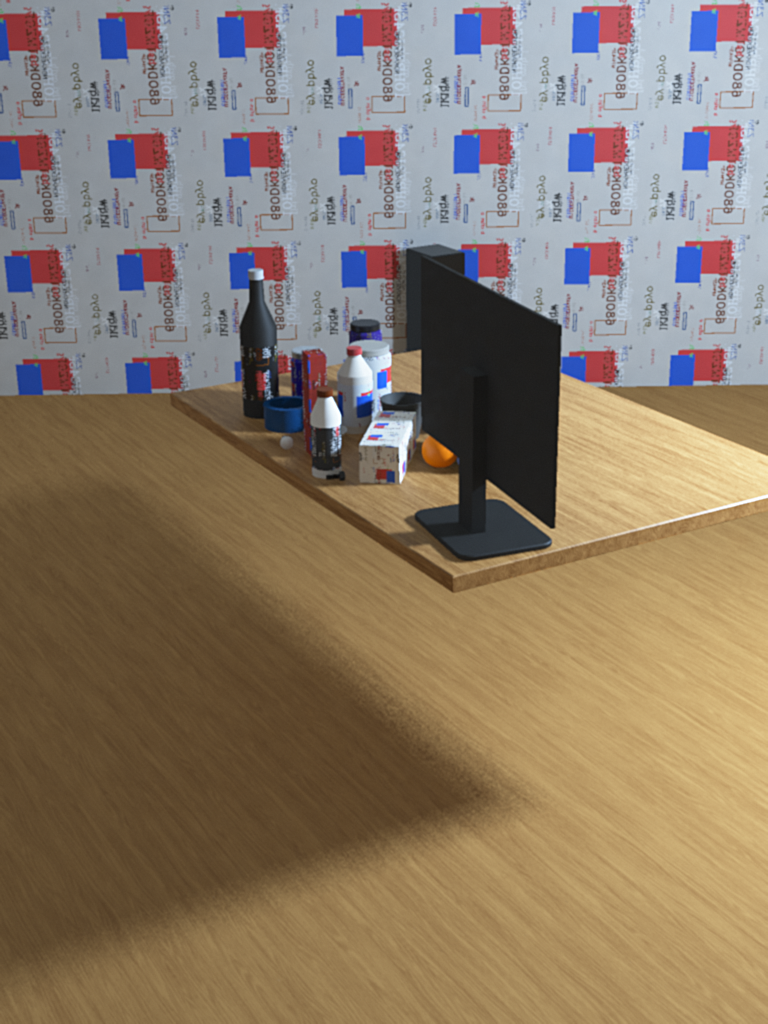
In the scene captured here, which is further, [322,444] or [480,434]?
[322,444]

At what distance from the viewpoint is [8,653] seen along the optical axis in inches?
139.42

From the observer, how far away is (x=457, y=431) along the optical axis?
254.3 cm

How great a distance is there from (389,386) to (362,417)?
0.378ft

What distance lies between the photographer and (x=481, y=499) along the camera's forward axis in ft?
8.085

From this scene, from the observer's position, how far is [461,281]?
243.7 cm

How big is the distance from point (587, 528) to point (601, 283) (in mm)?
2941

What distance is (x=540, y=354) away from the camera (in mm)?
2206

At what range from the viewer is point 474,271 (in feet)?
17.363

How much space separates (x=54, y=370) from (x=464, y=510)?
323.7 centimetres

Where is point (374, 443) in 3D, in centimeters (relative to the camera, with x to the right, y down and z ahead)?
(-1.7, -12.4, 271.9)

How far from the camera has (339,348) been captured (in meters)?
5.390

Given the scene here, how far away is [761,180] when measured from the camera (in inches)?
204.15

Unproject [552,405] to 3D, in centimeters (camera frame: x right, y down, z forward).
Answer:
(24.5, -15.5, 219.3)

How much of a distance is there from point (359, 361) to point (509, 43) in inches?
96.47

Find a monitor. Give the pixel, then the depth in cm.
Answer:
(489,412), 240.8 cm

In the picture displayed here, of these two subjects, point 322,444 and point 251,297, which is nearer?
point 322,444
